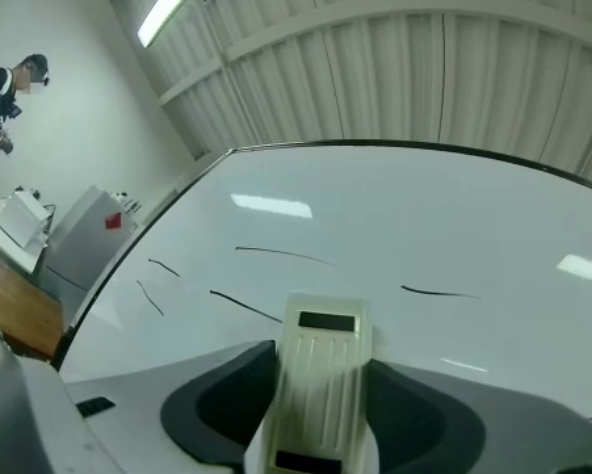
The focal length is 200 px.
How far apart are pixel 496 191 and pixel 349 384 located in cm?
24.5

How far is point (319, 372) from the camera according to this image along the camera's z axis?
9.3 cm

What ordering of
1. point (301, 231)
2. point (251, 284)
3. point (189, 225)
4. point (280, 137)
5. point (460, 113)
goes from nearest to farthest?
point (251, 284)
point (301, 231)
point (189, 225)
point (460, 113)
point (280, 137)

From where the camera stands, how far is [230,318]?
0.551ft

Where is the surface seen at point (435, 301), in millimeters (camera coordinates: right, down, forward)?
(98, 45, 115)

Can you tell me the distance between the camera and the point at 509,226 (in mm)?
123

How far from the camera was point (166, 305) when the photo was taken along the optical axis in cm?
21.0

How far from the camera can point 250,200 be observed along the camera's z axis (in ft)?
0.957

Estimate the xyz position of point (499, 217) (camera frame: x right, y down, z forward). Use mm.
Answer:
(194, -24, 133)

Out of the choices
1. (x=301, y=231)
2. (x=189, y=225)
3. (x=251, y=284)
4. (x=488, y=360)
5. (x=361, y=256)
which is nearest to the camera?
(x=488, y=360)

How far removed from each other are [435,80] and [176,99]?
2.727 m

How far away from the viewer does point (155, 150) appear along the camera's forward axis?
6.867ft

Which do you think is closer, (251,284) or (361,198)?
(251,284)

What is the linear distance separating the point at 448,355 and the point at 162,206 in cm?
277.9

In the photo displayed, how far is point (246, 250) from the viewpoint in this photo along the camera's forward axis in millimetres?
221

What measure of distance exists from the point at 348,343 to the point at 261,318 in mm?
83

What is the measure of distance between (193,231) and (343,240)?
22.8 centimetres

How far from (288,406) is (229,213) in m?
0.254

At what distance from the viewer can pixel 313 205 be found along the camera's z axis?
0.232 metres

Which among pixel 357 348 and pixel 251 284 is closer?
pixel 357 348

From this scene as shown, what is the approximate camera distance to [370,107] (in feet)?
3.871

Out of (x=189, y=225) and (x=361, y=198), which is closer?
(x=361, y=198)

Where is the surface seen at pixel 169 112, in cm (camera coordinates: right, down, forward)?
(-159.7, -154.5, 212.3)
